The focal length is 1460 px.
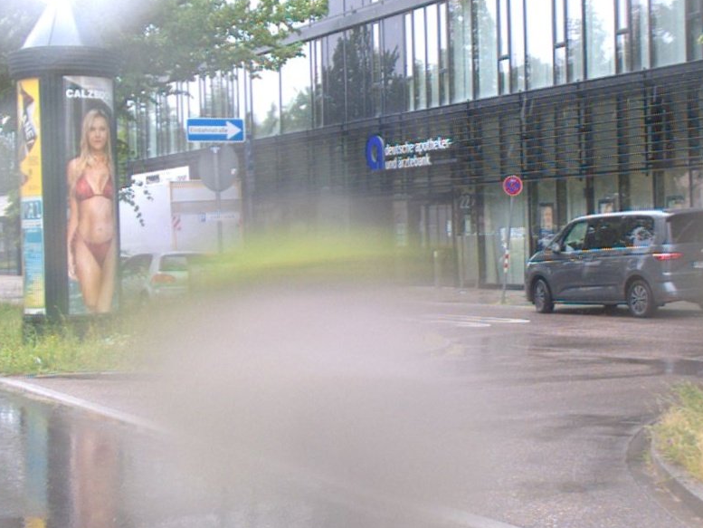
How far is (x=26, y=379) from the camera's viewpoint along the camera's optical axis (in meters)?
17.7

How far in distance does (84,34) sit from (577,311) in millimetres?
12014

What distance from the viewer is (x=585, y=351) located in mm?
20433

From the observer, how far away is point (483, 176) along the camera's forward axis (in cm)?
4063

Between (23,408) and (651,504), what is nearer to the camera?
(651,504)

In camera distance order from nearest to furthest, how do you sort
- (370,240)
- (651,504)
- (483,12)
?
1. (651,504)
2. (483,12)
3. (370,240)

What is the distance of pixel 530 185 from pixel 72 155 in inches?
740

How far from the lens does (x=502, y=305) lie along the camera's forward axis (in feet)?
107

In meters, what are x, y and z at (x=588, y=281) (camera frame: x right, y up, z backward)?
(4.58, -0.31, -28.07)

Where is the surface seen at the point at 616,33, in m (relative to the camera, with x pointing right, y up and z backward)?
(6.51, 5.39, -35.59)

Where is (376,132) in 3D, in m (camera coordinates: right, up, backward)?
(0.81, 4.04, -47.30)

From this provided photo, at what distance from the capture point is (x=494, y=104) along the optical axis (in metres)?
40.0

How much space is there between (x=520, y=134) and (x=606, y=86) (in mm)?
3825

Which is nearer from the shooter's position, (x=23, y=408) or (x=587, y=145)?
(x=23, y=408)

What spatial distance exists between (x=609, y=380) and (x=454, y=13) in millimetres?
27377

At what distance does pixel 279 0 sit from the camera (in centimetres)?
2632

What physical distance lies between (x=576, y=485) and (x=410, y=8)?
35294mm

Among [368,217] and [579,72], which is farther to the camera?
[368,217]

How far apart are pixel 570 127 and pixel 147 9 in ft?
42.6

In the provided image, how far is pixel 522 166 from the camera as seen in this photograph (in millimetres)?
38291

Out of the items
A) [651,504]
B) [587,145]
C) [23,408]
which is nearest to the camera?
[651,504]

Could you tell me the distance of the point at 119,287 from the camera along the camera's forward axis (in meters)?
22.7

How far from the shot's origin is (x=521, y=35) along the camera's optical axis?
129 feet
